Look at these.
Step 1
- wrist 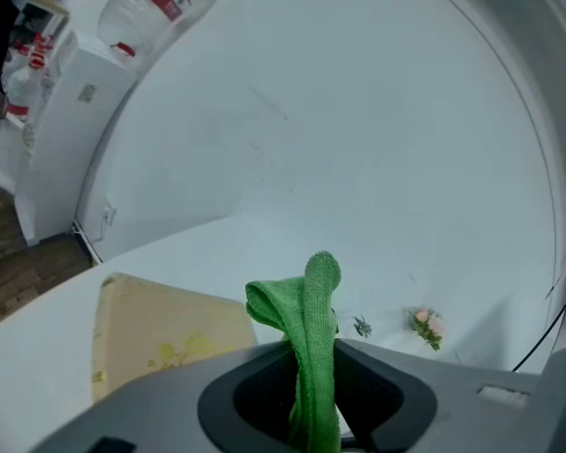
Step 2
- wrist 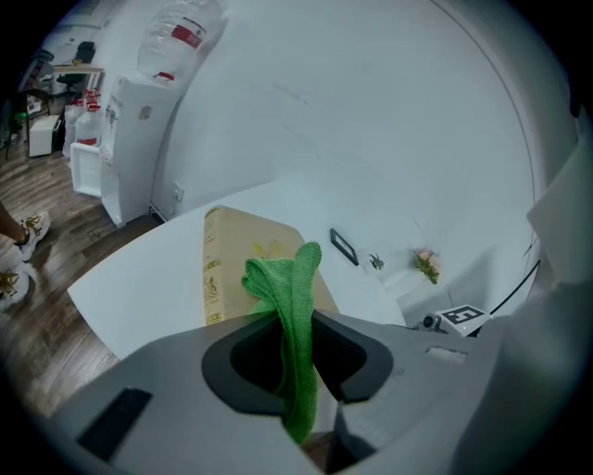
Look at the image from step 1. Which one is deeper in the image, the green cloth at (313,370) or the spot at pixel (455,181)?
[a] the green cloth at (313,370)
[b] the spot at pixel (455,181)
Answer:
[b] the spot at pixel (455,181)
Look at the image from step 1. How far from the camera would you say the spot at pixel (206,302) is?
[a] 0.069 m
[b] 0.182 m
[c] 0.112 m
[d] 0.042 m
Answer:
[b] 0.182 m
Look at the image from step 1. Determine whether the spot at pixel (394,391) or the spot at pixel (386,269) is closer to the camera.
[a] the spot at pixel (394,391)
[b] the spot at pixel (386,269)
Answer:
[a] the spot at pixel (394,391)
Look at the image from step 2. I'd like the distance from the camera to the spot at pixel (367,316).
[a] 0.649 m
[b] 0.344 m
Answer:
[b] 0.344 m
